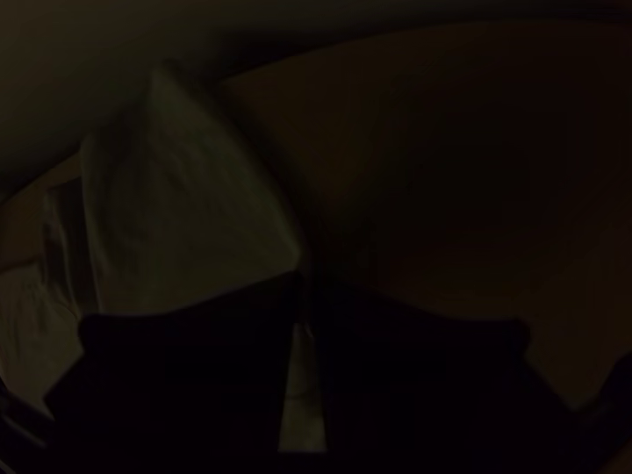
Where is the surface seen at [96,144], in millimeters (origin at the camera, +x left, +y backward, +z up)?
(122, -128, 48)

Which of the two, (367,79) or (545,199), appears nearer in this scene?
(545,199)

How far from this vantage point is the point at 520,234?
0.312ft

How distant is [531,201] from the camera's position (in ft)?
0.309

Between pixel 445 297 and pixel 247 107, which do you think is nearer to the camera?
pixel 445 297

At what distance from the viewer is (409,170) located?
0.353 feet

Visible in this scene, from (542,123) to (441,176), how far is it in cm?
5.5

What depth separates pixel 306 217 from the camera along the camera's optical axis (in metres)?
0.115

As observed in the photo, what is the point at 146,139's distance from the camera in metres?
0.124

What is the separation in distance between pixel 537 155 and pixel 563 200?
2.1 cm

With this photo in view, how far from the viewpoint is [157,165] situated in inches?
4.81

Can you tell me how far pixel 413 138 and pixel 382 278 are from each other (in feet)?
0.179

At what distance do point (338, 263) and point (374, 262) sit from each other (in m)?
0.013

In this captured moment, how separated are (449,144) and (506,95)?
0.122 ft

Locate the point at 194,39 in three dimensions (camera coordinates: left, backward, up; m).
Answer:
(0.070, -0.135, 0.111)

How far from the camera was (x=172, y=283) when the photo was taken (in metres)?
0.120

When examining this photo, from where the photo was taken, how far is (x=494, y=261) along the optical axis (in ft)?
0.319

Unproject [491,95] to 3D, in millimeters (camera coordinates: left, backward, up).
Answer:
(-74, -100, 56)

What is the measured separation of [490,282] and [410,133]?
64mm

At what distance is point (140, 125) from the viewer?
4.93 inches
